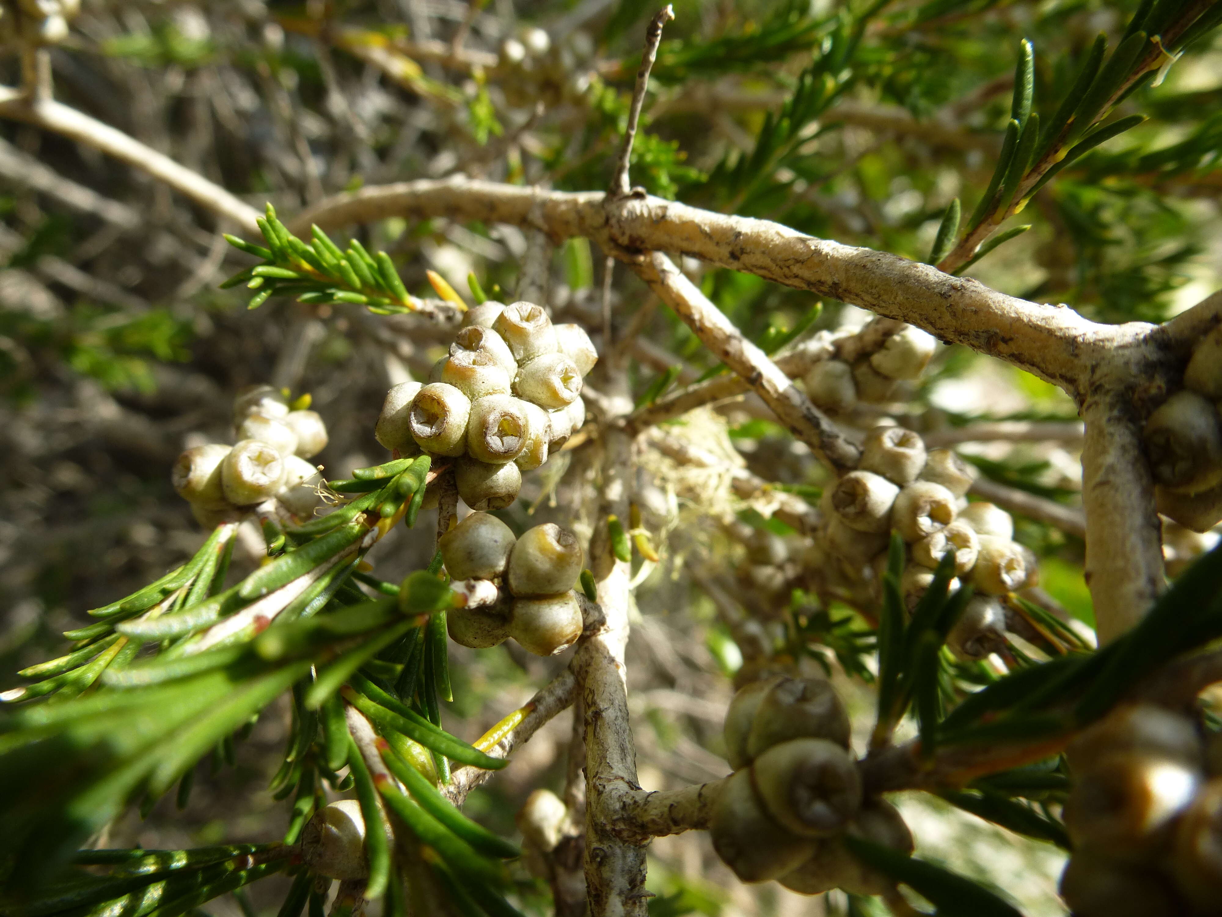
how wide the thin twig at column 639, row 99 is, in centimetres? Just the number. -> 0.1
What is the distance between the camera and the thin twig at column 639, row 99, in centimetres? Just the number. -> 5.5
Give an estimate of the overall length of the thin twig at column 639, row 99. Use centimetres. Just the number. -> 1.3
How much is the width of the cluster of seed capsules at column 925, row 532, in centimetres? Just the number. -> 1.3
